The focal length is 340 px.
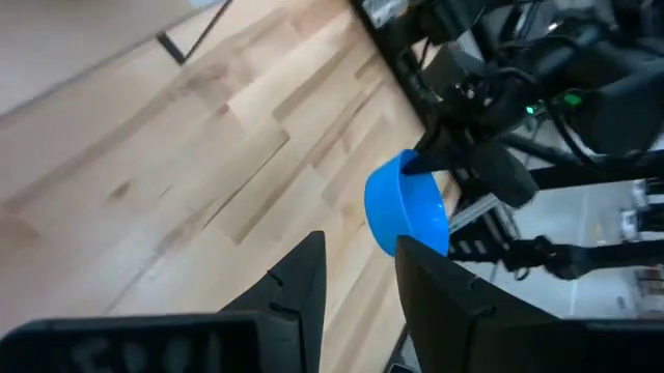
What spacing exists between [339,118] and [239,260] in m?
0.283

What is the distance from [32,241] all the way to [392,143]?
0.532 meters

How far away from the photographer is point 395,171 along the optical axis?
0.352 meters

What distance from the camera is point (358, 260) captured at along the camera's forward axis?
0.538 metres

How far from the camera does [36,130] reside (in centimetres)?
30.4

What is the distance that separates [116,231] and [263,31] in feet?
1.086

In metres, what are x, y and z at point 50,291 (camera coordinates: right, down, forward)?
(-0.252, 0.091, 0.294)

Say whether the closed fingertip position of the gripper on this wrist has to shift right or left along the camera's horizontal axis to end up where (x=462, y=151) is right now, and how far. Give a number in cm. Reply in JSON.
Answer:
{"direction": "right", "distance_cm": 11.4}

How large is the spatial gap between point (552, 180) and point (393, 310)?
352 mm

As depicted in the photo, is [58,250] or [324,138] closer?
[58,250]

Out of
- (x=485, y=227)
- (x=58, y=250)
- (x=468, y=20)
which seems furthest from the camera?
(x=485, y=227)

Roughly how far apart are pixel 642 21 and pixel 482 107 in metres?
0.127

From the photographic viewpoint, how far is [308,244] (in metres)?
0.096

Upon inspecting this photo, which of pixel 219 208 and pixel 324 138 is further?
pixel 324 138

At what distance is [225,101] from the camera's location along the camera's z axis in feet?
1.409

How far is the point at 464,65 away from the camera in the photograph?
1.018 feet

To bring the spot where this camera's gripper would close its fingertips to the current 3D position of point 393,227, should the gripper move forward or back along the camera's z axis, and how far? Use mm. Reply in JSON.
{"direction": "forward", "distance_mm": 231}

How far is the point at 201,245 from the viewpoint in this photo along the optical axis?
38.4 cm

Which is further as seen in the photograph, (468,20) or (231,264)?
(468,20)

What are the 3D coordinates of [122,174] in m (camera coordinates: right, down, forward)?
(-0.218, -0.014, 0.343)

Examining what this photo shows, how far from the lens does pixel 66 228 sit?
307 mm

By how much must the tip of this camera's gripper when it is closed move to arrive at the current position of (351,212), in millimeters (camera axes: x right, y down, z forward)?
(16, 20, 435)

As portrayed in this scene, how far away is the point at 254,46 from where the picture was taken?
0.471 metres

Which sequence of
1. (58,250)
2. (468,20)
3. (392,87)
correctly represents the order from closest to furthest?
(58,250) < (468,20) < (392,87)

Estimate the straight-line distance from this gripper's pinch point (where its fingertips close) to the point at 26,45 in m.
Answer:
0.230

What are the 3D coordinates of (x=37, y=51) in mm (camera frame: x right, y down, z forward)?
(-175, -81, 196)

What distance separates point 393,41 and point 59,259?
590 mm
